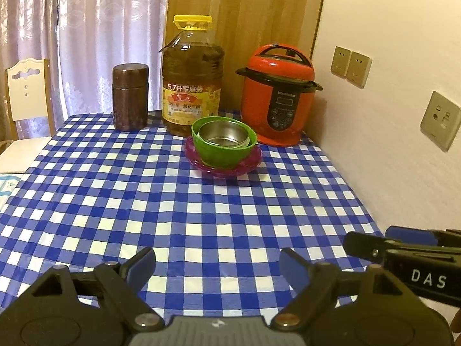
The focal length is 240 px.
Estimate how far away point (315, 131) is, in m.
0.751
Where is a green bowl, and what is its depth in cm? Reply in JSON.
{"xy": [213, 155], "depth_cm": 49.4}
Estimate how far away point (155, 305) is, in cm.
30.5
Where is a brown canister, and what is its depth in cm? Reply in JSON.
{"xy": [130, 77], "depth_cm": 58.3}
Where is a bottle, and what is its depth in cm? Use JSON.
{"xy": [192, 70], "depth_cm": 54.5}
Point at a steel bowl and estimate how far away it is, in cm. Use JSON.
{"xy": [226, 134], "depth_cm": 56.1}
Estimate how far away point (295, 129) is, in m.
0.656
